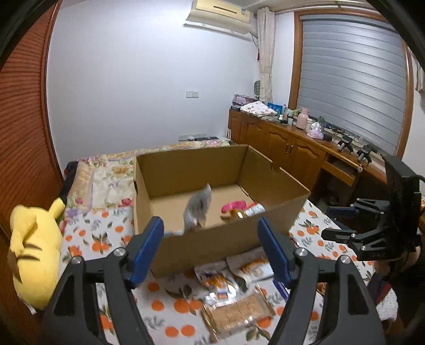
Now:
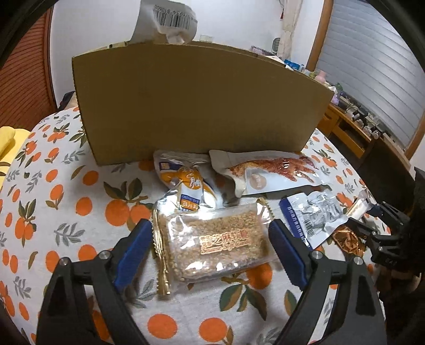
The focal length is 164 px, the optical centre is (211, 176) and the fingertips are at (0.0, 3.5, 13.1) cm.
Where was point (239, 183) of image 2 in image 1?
[247, 279]
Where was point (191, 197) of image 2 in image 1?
[222, 292]
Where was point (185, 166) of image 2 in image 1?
[214, 274]
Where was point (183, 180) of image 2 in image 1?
[216, 284]
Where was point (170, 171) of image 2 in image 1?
[207, 279]
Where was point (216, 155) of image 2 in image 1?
[231, 261]
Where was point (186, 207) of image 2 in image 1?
[221, 298]
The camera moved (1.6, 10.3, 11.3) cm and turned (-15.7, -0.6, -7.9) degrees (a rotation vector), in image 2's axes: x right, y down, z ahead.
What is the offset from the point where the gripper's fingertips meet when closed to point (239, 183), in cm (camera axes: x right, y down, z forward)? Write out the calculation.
Same point in image 1: (247, 279)
Lens distortion: too large to triangulate
Estimated depth ≈ 15.2 cm
Right of the camera = (x - centre x) · depth / focal length = (239 - 211) · 15.2 / 164 = 2.6 cm
Down from the camera = (y - centre y) · depth / focal length = (183 - 176) · 15.2 / 164 = 0.6 cm
Offset = (right, down, depth) - fingertips = (2.6, 0.6, 15.2) - (0.0, 3.5, 13.1) = (2.6, -2.9, 2.1) cm
Between the fingers? no
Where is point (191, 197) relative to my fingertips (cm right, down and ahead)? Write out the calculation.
Same point in image 1: (222, 292)
Lens distortion: too large to triangulate
Estimated depth ≈ 14.0 cm
Right of the camera = (x - centre x) · depth / focal length = (191 - 211) · 14.0 / 164 = -1.7 cm
Down from the camera = (y - centre y) · depth / focal length = (197 - 176) · 14.0 / 164 = 1.8 cm
Offset = (right, down, depth) - fingertips = (-1.7, 1.8, 14.0) - (0.0, 3.5, 13.1) = (-1.7, -1.7, 0.9) cm
Between the fingers? maybe
